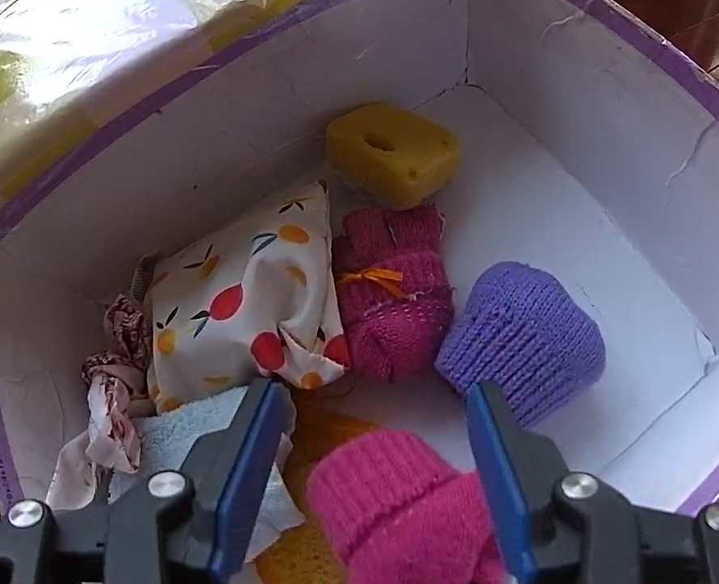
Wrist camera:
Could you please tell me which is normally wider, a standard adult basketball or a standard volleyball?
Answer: A basketball
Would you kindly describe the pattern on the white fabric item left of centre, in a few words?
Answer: Red and orange fruit with leaves
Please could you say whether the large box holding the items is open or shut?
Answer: It is open
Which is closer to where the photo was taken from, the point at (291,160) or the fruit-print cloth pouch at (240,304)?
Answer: fruit-print cloth pouch at (240,304)
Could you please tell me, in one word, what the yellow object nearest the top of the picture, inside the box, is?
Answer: Sponge
